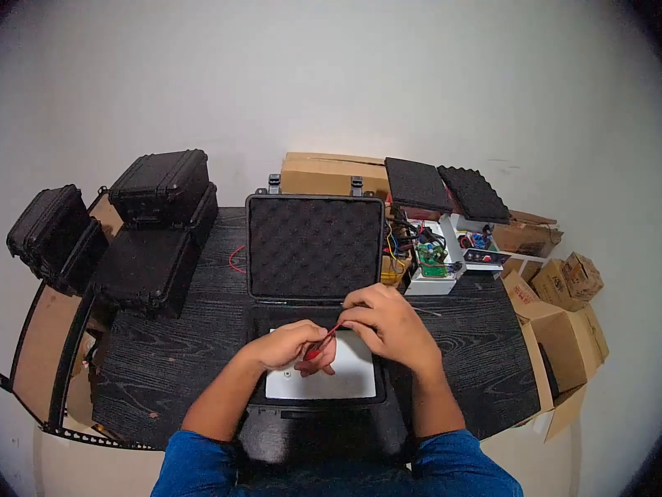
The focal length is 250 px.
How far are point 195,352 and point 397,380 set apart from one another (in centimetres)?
44.2

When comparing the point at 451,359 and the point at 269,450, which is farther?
the point at 451,359

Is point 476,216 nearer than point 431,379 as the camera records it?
No

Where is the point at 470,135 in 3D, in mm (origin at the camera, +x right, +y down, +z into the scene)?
(1348, -1075, 1986)

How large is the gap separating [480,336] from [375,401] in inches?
14.98

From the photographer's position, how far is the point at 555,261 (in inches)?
54.74

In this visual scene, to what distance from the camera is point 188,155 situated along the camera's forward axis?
60.9cm

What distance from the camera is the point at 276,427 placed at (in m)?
0.398

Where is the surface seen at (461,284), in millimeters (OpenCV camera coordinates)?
(405, 111, 705)

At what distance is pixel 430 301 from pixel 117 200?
911 millimetres

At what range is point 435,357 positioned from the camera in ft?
1.080

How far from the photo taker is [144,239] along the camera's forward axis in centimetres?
55.1

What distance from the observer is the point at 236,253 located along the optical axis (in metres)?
0.703

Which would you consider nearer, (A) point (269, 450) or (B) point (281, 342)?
(B) point (281, 342)

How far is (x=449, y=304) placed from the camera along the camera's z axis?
25.59 inches

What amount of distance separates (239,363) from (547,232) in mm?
2105

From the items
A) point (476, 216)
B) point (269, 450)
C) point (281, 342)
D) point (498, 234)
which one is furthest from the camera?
point (498, 234)

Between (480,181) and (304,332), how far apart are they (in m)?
0.789

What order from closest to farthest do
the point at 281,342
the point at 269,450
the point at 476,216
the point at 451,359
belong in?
the point at 281,342, the point at 269,450, the point at 451,359, the point at 476,216

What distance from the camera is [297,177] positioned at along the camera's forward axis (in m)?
1.027

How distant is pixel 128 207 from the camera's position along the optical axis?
518 mm

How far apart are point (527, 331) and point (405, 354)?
61.5 centimetres

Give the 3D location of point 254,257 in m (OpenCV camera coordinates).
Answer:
(-0.152, 0.017, 0.492)
